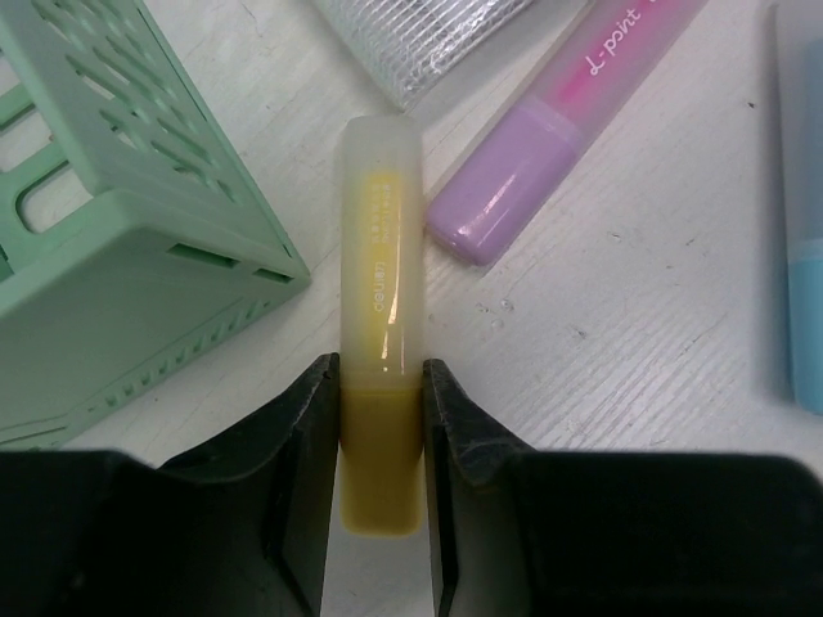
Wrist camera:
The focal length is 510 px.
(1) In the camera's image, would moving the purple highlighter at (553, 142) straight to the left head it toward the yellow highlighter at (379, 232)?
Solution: Yes.
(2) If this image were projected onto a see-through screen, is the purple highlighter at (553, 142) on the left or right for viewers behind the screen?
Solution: Left.
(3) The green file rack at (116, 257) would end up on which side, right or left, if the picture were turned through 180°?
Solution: Right.
